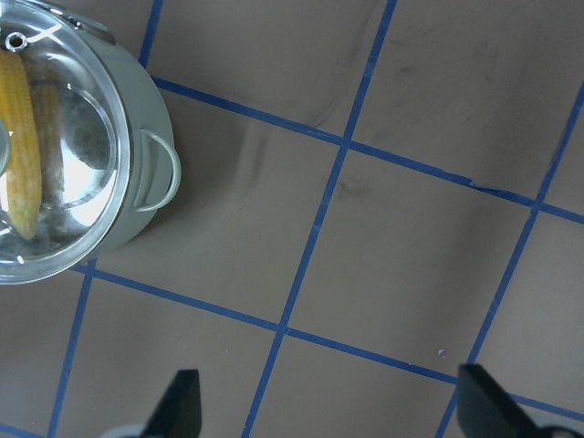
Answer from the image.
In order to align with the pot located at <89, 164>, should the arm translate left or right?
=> left
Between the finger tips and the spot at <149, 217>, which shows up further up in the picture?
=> the spot at <149, 217>
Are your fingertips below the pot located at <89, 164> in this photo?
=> yes
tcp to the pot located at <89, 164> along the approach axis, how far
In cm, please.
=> 28.3 cm
